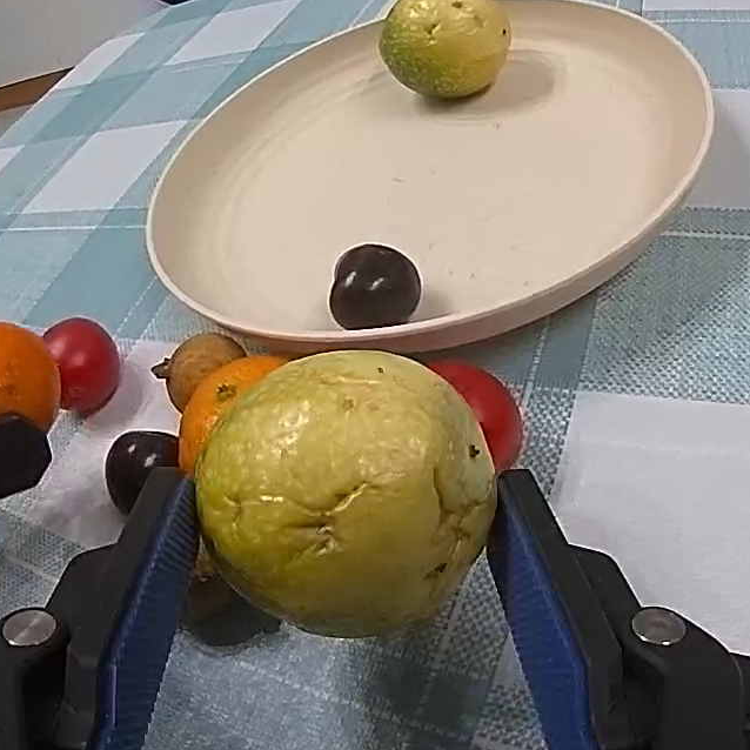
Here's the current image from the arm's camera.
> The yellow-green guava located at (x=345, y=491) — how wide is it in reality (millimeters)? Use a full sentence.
The yellow-green guava located at (x=345, y=491) is approximately 47 mm in width.
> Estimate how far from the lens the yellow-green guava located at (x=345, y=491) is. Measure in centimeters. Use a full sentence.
The yellow-green guava located at (x=345, y=491) lies at roughly 9.8 cm from the camera.
